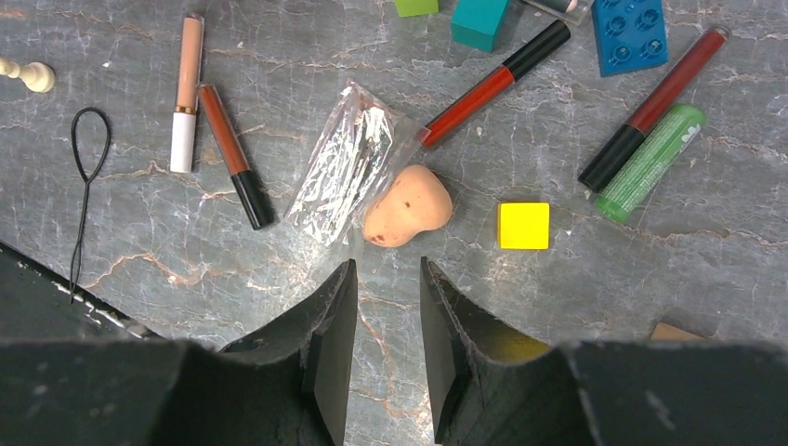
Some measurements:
If a strip of tape covers one side edge of the picture far enough to hide the yellow block located at (x=523, y=226) but not the green tube located at (x=650, y=163), which edge is it on: right or left?
Answer: left
If the image is revealed gradually from the bottom up, which of the red tube located at (x=492, y=83) or the yellow block located at (x=523, y=226) appears last?
Answer: the red tube
Pushing the green tube located at (x=650, y=163) in a straight line until it touches the peach sponge located at (x=408, y=207): which way does the green tube located at (x=650, y=163) travel in the camera's view, left or right?
Answer: left
